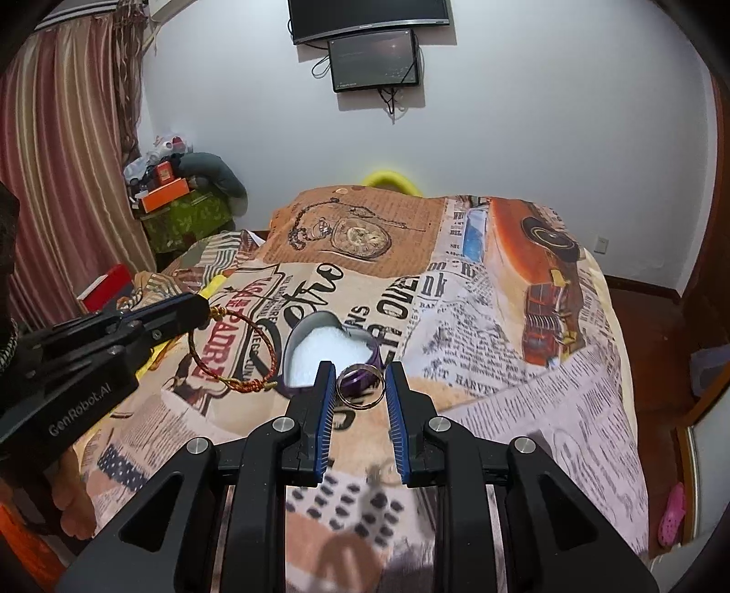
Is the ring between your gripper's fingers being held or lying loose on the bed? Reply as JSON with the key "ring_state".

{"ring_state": "held"}

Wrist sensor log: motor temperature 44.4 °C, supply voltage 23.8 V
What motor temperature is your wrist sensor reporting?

The motor temperature is 44.4 °C.

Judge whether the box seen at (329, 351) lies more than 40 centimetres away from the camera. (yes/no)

no

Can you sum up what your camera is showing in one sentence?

A black gripper holds a thin metal ring over a bed with a newspaper-print cover, while another gripper on the left holds a red braided bracelet, in a room with striped curtains and a screen on the wall.

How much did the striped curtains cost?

Can't tell from a photo.

